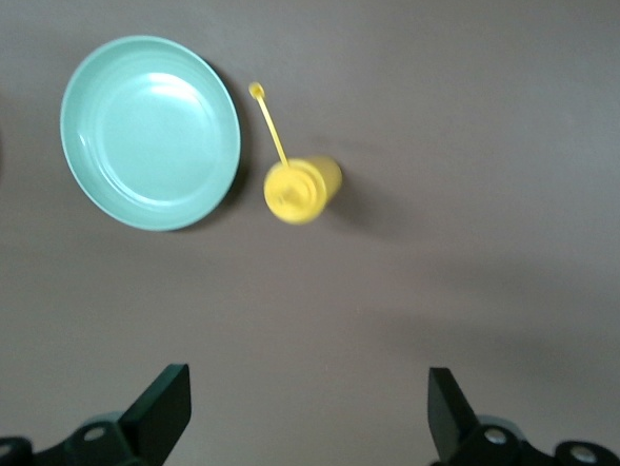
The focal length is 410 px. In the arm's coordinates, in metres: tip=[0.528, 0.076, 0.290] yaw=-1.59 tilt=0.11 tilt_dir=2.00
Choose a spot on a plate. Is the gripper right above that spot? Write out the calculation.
Plate: pixel (151, 133)
Where the gripper would land: (354, 238)
Error right in the picture ~ -0.222 m
Error up in the picture ~ 0.118 m
Picture right, in the arm's axes = (cos(yaw), sin(yaw)) = (cos(-1.59), sin(-1.59)) = (-0.019, -1.000)
Picture up, in the arm's axes = (-sin(yaw), cos(yaw)) = (1.000, -0.019)
Move = error right * picture right + error up * picture up = -0.222 * (-0.019, -1.000) + 0.118 * (1.000, -0.019) = (0.122, 0.220) m
Goal = tip + move = (0.528, 0.076) + (0.122, 0.220) = (0.650, 0.296) m
Length of the move = sqrt(0.122**2 + 0.220**2) = 0.252 m
Lined up (within 0.02 m)? 0.252 >= 0.02, so no
